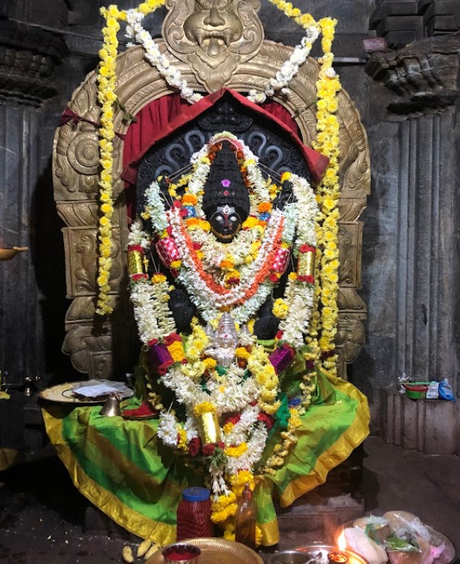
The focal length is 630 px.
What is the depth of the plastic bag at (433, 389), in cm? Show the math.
Endpoints: (432, 381), (432, 399)
Physical size ≈ 16.6 cm
Size in pixels = 399 - 381 = 18 px
Depth = focal length × physical size / size in pixels = 630 × 16.6 / 18 = 581.0 cm
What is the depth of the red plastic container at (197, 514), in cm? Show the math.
Endpoints: (195, 487), (195, 538)
Physical size ≈ 28.9 cm
Size in pixels = 538 - 487 = 51 px
Depth = focal length × physical size / size in pixels = 630 × 28.9 / 51 = 357.0 cm
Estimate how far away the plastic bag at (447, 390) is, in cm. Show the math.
Endpoints: (445, 378), (451, 401)
Physical size ≈ 21.1 cm
Size in pixels = √((451 - 445)² + (401 - 378)²) = 24 px
Depth = focal length × physical size / size in pixels = 630 × 21.1 / 24 = 553.9 cm
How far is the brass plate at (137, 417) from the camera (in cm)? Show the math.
Endpoints: (122, 417), (156, 417)
Physical size ≈ 23.3 cm
Size in pixels = 156 - 122 = 34 px
Depth = focal length × physical size / size in pixels = 630 × 23.3 / 34 = 431.7 cm
